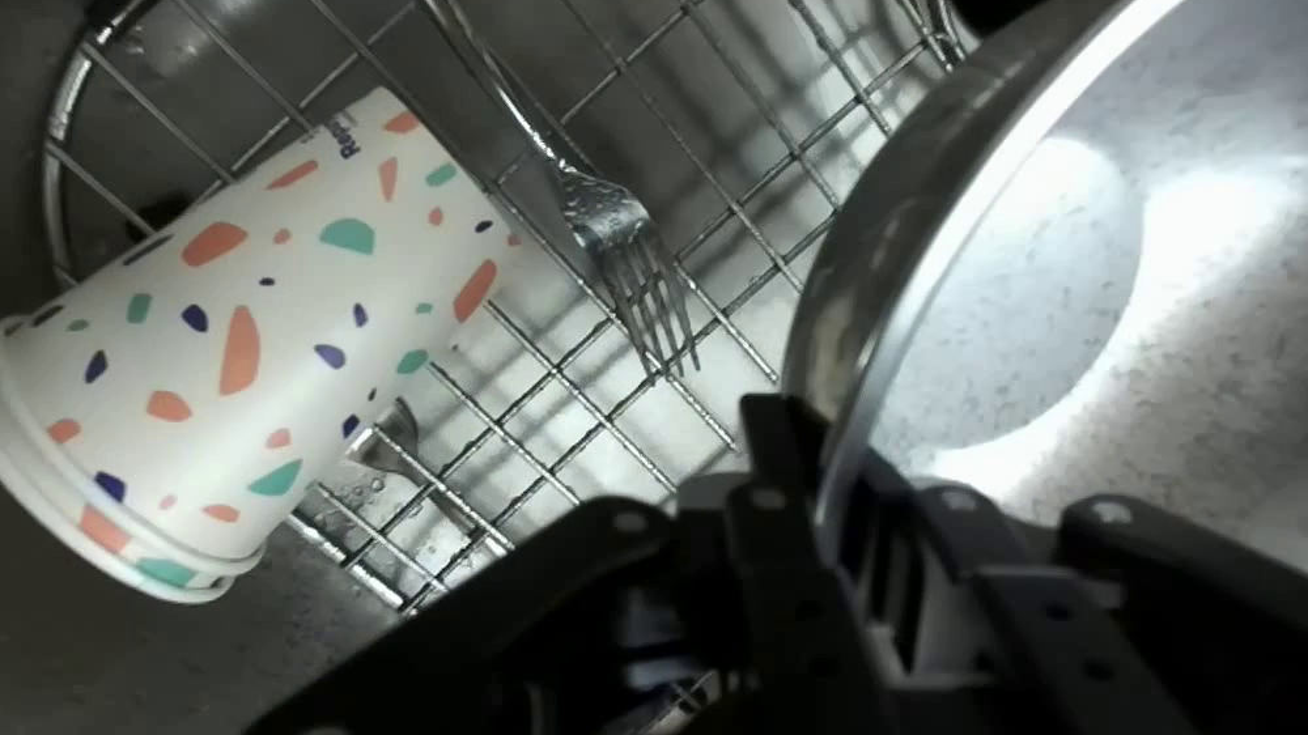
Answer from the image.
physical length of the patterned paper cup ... 12.0 cm.
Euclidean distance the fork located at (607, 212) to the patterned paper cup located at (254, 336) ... 12.3 cm.
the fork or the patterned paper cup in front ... The patterned paper cup.
